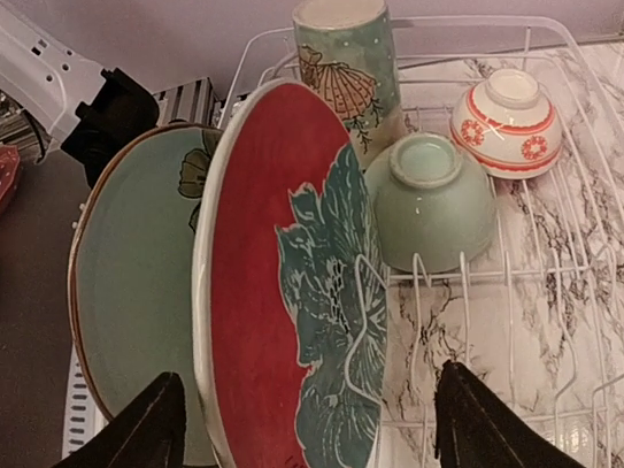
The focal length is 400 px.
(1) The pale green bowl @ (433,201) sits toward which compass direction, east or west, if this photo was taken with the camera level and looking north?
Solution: east
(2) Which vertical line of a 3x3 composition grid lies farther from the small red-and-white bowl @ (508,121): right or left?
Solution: left
